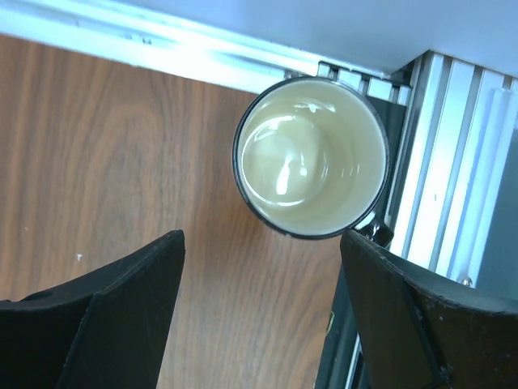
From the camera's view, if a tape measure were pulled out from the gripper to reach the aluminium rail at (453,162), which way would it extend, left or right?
right
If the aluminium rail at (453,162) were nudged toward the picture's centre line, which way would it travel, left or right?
left
